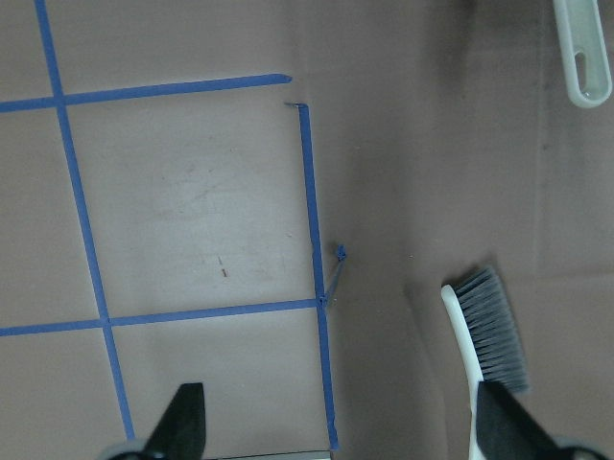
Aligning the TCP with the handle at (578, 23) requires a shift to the right.
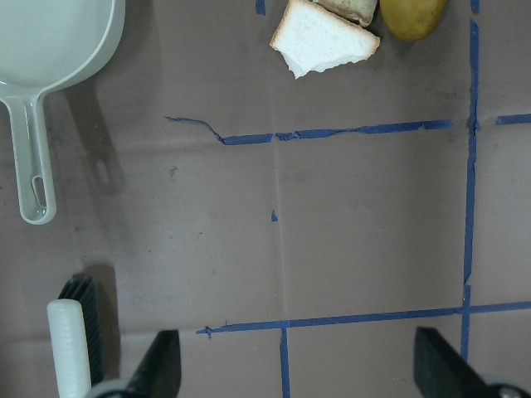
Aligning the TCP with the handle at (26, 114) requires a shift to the left.
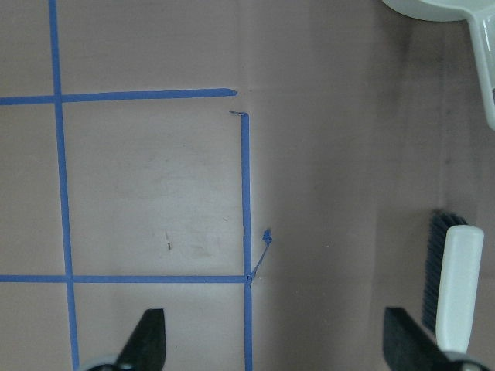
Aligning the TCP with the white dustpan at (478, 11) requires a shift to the right.
